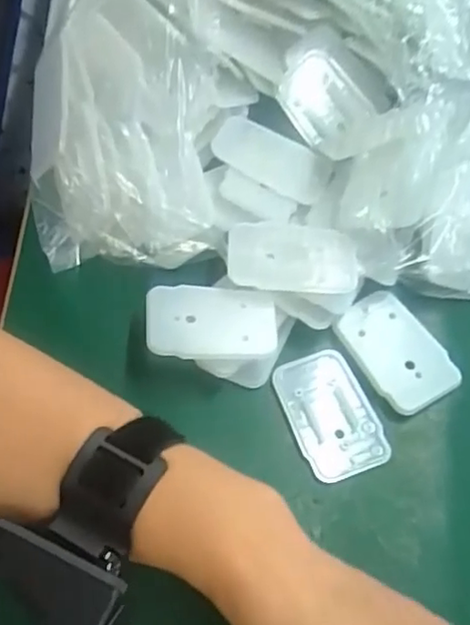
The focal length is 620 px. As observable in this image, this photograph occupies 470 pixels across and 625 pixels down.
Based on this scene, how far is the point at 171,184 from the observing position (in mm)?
346

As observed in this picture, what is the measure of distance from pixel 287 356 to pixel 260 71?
6.64 inches

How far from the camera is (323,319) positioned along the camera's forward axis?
1.166 ft

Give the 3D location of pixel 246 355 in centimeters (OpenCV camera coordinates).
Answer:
(0.5, 2.4, 33.1)

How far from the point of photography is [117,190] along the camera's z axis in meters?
0.35

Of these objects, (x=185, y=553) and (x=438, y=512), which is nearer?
(x=185, y=553)

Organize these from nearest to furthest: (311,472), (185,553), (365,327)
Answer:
1. (185,553)
2. (311,472)
3. (365,327)

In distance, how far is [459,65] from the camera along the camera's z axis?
1.325 ft

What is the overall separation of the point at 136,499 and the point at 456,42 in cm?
31.1

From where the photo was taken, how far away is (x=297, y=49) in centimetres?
41.9

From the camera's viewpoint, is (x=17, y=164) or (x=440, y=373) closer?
(x=440, y=373)

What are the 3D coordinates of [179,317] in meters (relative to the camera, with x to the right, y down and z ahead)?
(-0.030, 0.005, 0.331)

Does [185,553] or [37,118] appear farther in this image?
[37,118]

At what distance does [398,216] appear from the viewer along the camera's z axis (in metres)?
0.36

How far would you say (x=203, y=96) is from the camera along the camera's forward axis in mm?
380

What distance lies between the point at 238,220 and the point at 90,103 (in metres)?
0.10

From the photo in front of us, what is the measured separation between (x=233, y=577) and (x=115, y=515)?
0.171 feet

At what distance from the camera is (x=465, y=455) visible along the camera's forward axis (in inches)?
13.58

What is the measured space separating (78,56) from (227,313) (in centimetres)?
16.1

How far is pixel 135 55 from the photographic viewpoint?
0.38 meters

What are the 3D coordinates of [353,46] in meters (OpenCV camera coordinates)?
(0.065, -0.150, 0.429)

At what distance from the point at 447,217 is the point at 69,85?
215 millimetres

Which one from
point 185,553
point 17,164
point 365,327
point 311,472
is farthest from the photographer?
point 17,164
